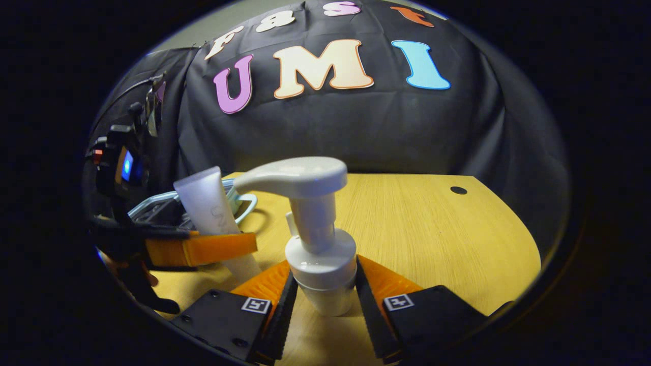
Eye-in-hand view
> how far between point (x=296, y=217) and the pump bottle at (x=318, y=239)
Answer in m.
About 0.019 metres.
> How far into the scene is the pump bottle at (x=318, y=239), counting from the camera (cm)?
Close to 8.7 centimetres.
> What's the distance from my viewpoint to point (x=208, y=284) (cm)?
Point (x=208, y=284) sits about 17.3 centimetres away.
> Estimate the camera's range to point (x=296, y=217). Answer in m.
Looks like 0.083 metres.
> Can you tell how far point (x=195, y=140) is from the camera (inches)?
It's roughly 30.3 inches from the lens.
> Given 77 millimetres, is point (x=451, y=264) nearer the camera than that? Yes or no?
No
